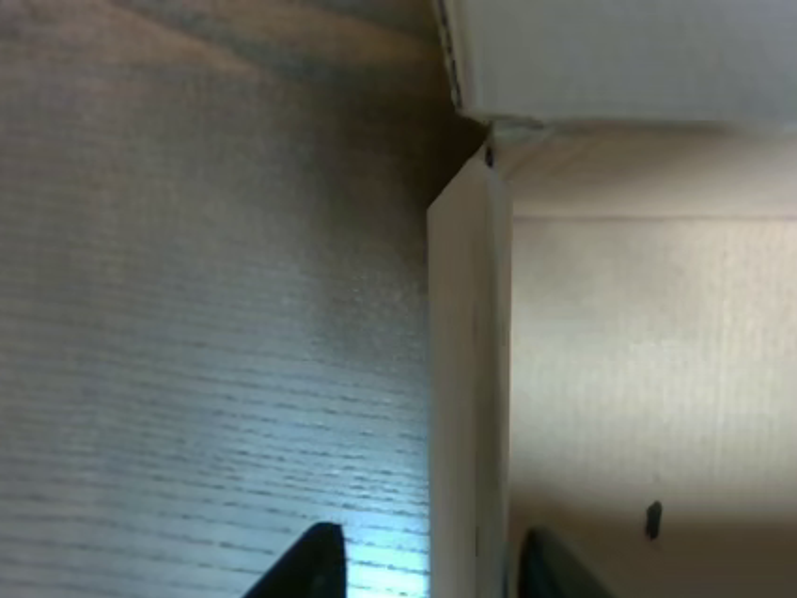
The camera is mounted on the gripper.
How much up or down, in tool terms, separates the jaws' aim from the box at 730,256 (metres)? Answer in JSON. Positive means up.
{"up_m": 0.015}
Which way, and how far, should the hand shift sideways to be centered on the box at 730,256 (metres)? Answer in JSON. Count right as positive.
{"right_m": 0.091}
Is the box at 730,256 still farther away than 0.06 m along the line the tool tip is pointing? Answer in JSON.
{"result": true}
